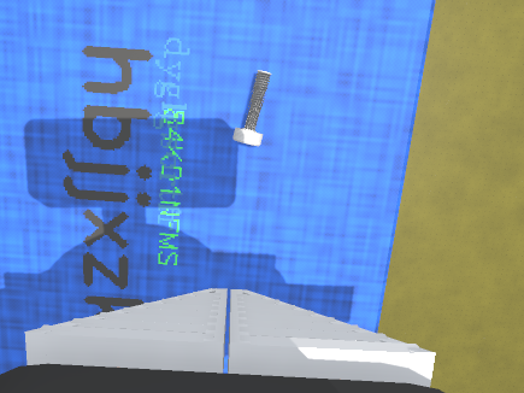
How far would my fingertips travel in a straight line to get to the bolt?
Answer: Approximately 6.2 centimeters
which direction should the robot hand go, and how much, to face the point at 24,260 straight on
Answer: Left by 7.6 centimeters; up by 0.3 centimeters
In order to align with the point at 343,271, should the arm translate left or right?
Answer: Right
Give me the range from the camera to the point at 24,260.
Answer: Approximately 16.5 centimeters
